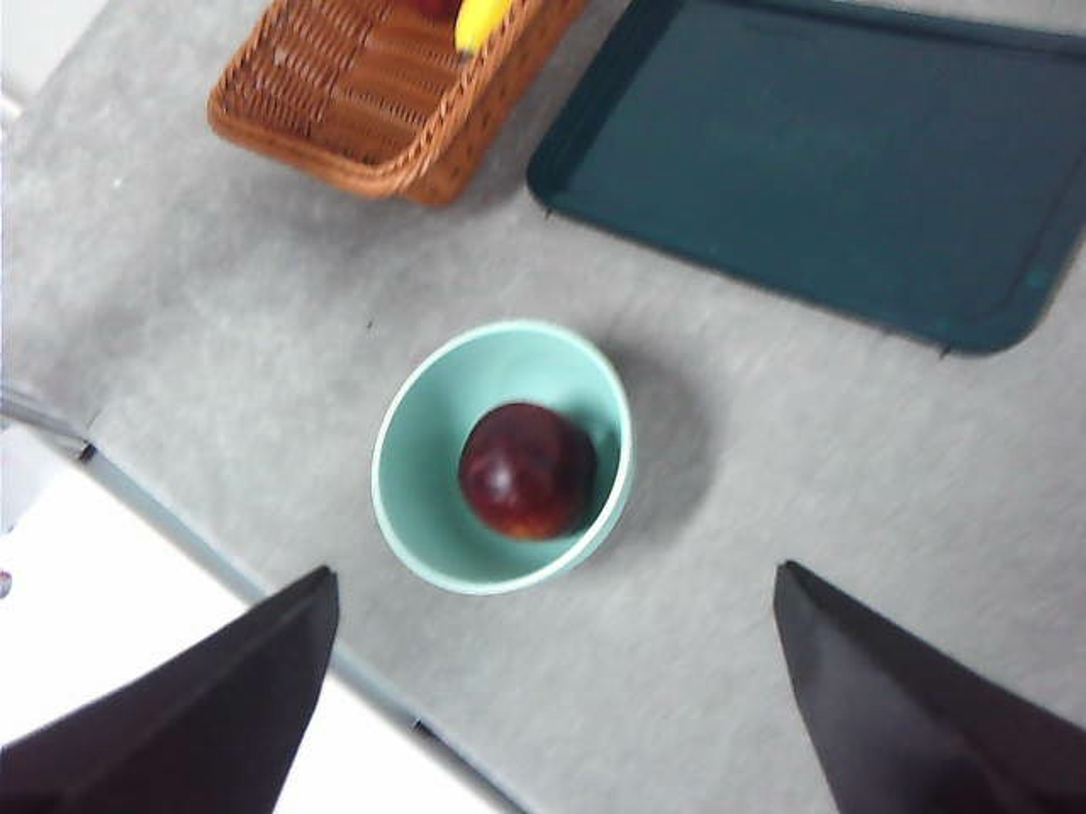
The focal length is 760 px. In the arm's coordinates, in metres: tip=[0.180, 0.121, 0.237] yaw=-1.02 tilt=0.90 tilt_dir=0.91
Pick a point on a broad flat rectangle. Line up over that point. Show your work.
Broad flat rectangle: at (815, 153)
Where the gripper would land: (771, 702)
Error right in the image ≈ 0.050 m
Error up in the image ≈ 0.247 m
Image right, in the arm's axes = (cos(yaw), sin(yaw)) = (cos(-1.02), sin(-1.02)) = (0.523, -0.852)
Image up, in the arm's axes = (-sin(yaw), cos(yaw)) = (0.852, 0.523)
Move = error right × image right + error up × image up = 0.050 × (0.523, -0.852) + 0.247 × (0.852, 0.523) = (0.237, 0.087) m
Goal = tip + move = (0.180, 0.121) + (0.237, 0.087) = (0.417, 0.208) m
Distance to move = √(0.237² + 0.087²) = 0.252 m
Already lined up (within 0.02 m)? 0.252 ≥ 0.02, so no
